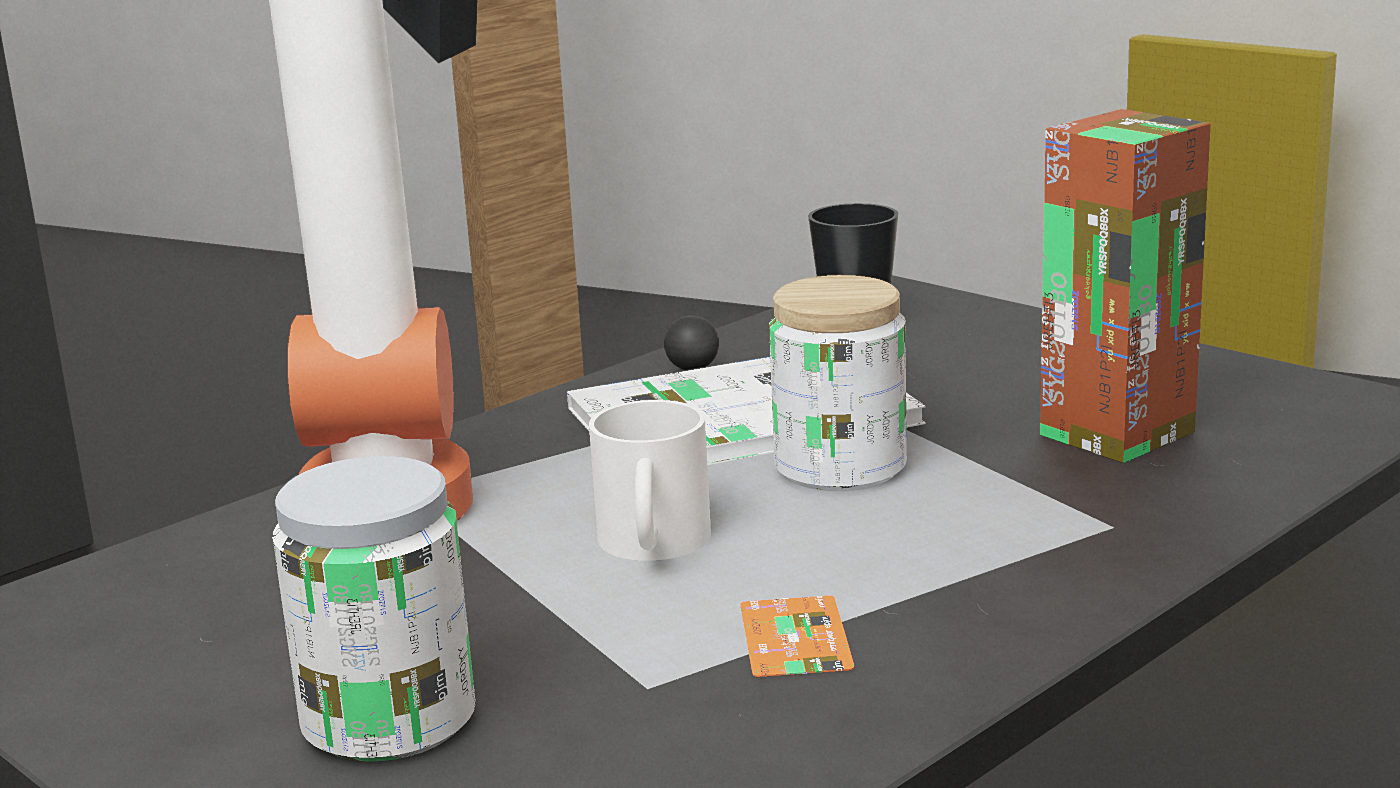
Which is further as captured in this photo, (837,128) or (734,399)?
(837,128)

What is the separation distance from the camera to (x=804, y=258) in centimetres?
386.3

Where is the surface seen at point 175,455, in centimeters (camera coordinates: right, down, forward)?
(-95.6, 11.2, 328.4)

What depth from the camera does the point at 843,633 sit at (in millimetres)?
985

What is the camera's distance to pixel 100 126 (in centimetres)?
473.3

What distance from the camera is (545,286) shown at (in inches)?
117.56

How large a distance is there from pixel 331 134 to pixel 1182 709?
1591mm

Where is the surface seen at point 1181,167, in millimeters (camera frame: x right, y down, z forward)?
(307, -145, 1150)

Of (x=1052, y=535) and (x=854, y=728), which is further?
(x=1052, y=535)

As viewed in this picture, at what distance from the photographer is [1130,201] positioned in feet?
3.702

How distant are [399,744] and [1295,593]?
6.446 feet

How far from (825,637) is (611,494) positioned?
6.75 inches

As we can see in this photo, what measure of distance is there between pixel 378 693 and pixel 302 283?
3.539 meters

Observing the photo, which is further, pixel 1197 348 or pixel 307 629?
pixel 1197 348

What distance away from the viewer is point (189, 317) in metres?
4.080

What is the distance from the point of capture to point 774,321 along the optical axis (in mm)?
1165

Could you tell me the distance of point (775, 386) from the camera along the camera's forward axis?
116.9 centimetres
